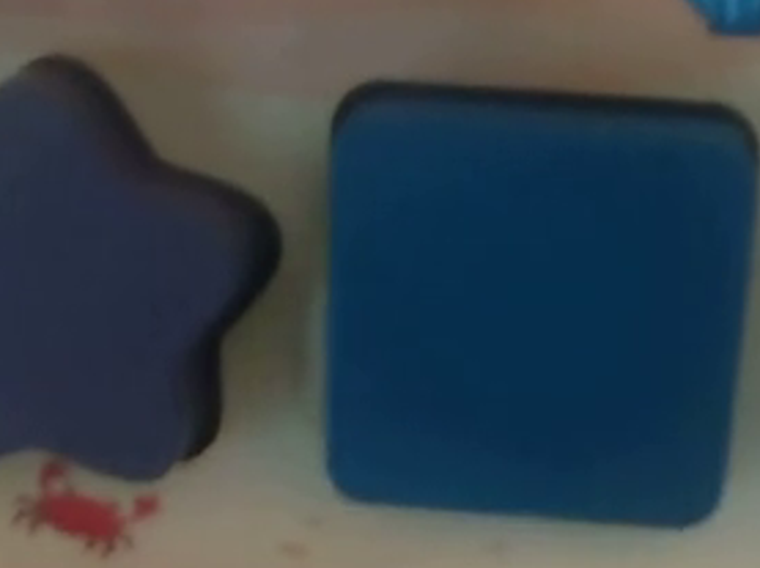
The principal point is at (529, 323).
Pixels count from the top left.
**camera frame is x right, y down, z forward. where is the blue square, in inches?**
(0.0, -0.2, 5.1)

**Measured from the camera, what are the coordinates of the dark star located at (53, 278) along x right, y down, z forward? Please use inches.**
(-1.5, -0.1, 5.3)

